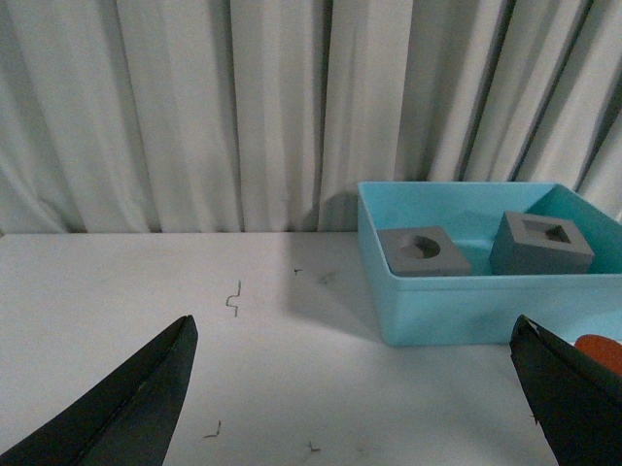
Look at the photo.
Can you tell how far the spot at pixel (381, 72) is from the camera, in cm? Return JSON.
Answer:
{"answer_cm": 49}
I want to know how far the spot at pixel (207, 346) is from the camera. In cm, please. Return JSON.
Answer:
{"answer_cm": 44}
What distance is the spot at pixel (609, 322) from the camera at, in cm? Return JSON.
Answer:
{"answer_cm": 43}
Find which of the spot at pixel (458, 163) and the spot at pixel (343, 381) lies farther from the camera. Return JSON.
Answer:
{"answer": "spot at pixel (458, 163)"}
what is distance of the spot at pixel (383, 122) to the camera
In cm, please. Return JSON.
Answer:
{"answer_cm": 54}
